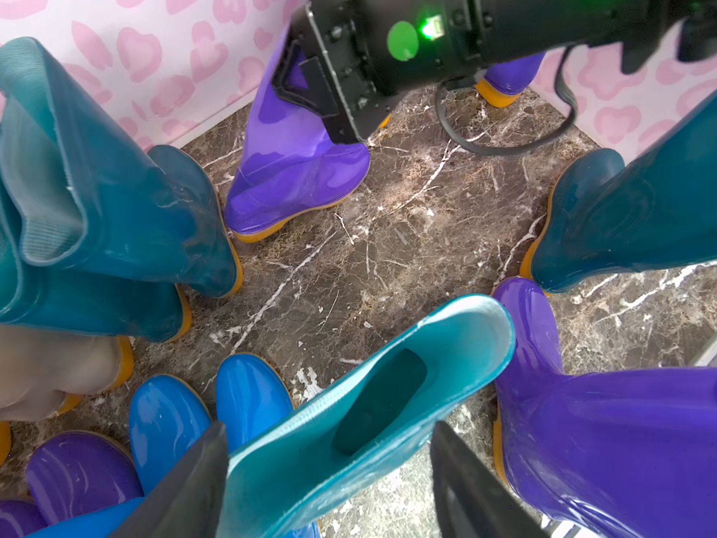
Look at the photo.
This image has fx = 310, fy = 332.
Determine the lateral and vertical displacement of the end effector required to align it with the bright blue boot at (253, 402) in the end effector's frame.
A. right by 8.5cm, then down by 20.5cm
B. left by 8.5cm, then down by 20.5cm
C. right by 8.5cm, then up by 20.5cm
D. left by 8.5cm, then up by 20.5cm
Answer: B
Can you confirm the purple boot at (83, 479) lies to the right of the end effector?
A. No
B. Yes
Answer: A
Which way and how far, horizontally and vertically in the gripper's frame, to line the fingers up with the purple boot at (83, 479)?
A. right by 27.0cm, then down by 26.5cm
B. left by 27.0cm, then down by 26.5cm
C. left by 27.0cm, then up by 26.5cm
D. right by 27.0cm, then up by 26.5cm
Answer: B
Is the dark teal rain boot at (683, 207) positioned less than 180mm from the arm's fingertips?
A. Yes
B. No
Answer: B
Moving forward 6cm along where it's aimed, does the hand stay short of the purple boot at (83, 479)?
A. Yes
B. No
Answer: A
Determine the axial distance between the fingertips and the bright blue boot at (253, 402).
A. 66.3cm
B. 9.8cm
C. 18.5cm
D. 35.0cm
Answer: C
